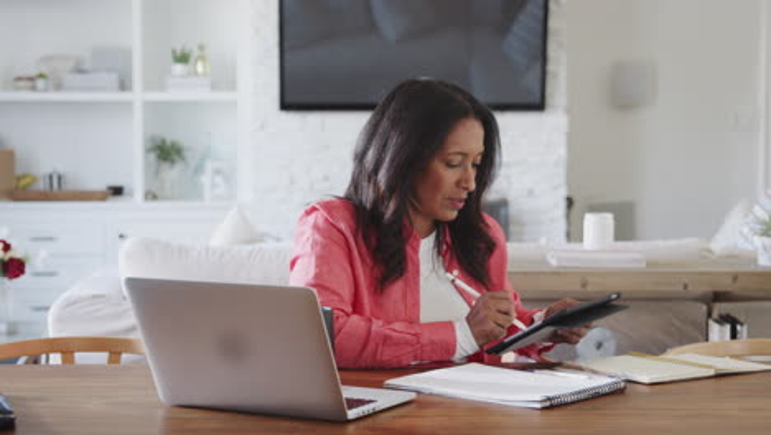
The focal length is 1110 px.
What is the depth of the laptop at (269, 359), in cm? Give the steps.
Opposite edges: (148, 368), (414, 393)
Physical size ≈ 33.1 cm
Size in pixels = √((414 − 148)² + (393 − 368)²) = 267 px
Depth = focal length × physical size ÷ size in pixels = 1110 × 33.1 ÷ 267 = 137.6 cm
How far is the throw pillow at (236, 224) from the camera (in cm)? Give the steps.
Opposite edges: (210, 238), (263, 238)
Physical size ≈ 21.4 cm
Size in pixels = 263 − 210 = 53 px
Depth = focal length × physical size ÷ size in pixels = 1110 × 21.4 ÷ 53 = 448.2 cm
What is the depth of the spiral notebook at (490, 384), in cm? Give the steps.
Opposite edges: (389, 379), (610, 393)
Physical size ≈ 30.9 cm
Size in pixels = √((610 − 389)² + (393 − 379)²) = 221 px
Depth = focal length × physical size ÷ size in pixels = 1110 × 30.9 ÷ 221 = 155.2 cm
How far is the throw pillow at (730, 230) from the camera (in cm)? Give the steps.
Opposite edges: (739, 201), (739, 254)
Physical size ≈ 19.6 cm
Size in pixels = 254 − 201 = 53 px
Depth = focal length × physical size ÷ size in pixels = 1110 × 19.6 ÷ 53 = 410.5 cm
